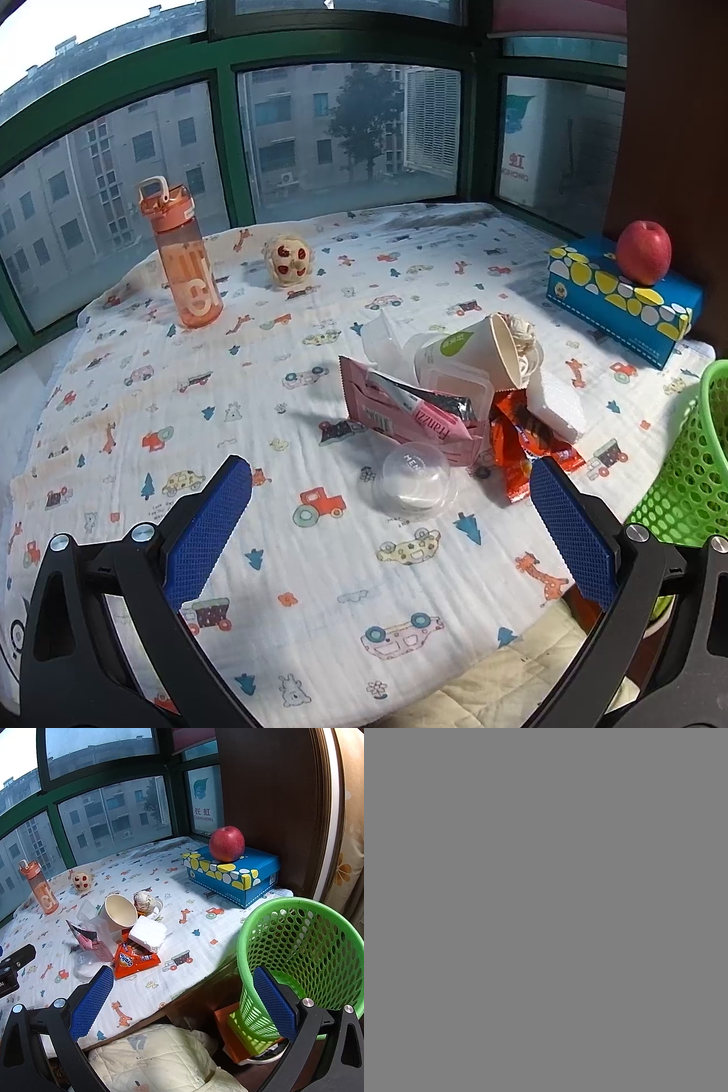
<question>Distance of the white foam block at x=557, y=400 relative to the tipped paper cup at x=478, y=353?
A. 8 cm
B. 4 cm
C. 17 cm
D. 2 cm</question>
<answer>A</answer>
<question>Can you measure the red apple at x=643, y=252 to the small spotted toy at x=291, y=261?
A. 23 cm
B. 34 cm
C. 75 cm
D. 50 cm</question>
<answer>D</answer>
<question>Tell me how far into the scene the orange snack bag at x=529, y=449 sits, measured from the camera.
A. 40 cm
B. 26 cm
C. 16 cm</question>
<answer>B</answer>
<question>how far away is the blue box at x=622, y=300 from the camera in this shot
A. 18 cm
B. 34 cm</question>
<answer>B</answer>
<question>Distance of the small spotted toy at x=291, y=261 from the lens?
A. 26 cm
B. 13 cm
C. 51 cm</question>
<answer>C</answer>
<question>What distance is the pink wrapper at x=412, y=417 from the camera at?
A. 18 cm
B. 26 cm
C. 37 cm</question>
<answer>B</answer>
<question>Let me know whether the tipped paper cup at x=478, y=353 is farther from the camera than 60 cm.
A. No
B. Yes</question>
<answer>A</answer>
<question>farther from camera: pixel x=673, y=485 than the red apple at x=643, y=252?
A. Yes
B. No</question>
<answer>B</answer>
